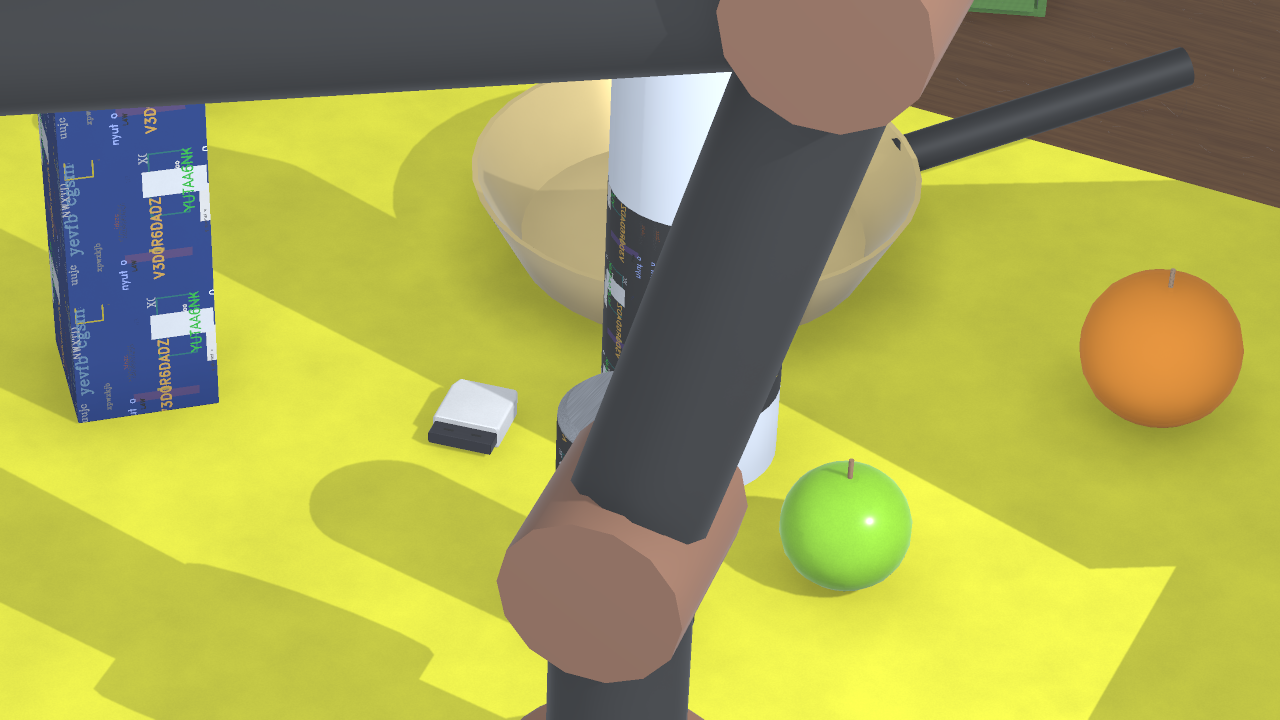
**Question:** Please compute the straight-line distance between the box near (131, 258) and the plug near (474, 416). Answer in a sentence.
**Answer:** The segment joining the box near (131, 258) and the plug near (474, 416) has a length of 0.19 m.

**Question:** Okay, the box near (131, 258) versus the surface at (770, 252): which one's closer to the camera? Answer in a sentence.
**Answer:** Between the surface at (770, 252) and the box near (131, 258), the nearer to the camera turns out to be the surface at (770, 252).

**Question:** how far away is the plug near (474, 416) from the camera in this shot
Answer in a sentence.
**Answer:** In camera coordinates, the plug near (474, 416) has a depth of 1.67 m.

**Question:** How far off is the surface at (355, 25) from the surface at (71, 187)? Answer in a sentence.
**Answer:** The surface at (71, 187) and the surface at (355, 25) sit about 0.43 m from each other.

